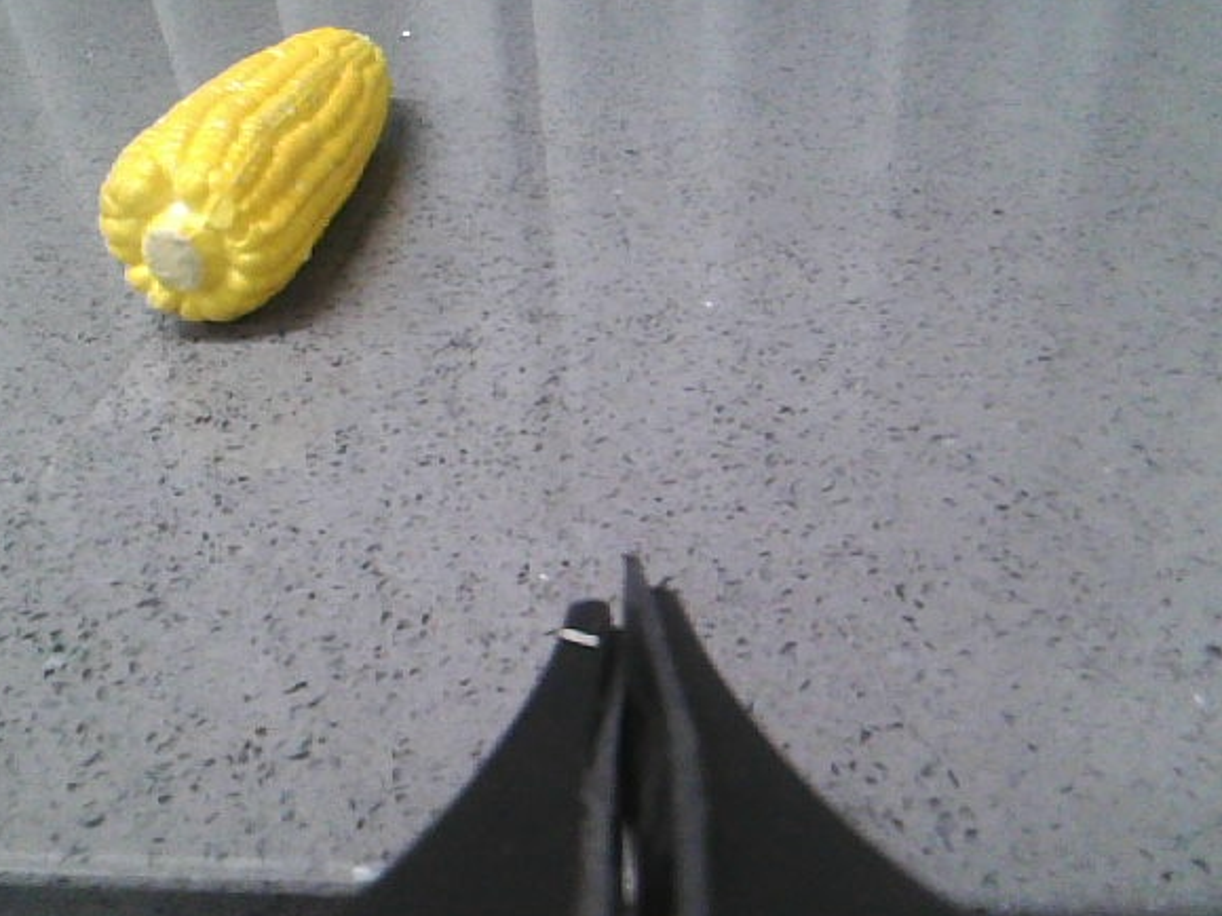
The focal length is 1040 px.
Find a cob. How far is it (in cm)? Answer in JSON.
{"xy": [250, 172], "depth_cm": 26.1}
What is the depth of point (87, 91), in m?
0.458
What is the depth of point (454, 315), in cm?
28.0
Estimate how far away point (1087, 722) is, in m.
0.165
